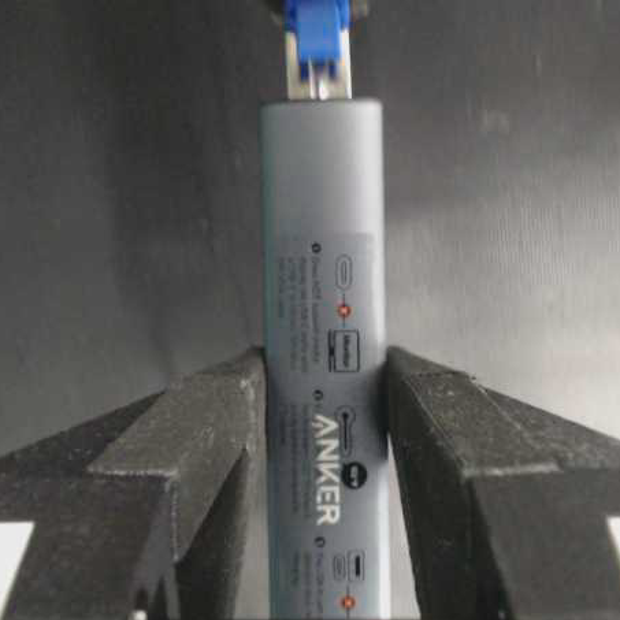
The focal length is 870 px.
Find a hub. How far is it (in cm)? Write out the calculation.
Location: (323, 273)
Edge pixels: (265, 327), (384, 325)
Size in pixels = √((384 - 265)² + (327 - 325)²) = 119 px
Real size ≈ 2.1 cm
Depth = focal length · real size / size in pixels = 870 · 2.1 / 119 = 15.4 cm
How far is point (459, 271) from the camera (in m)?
0.230
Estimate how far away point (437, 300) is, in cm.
23.1
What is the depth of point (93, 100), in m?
0.225
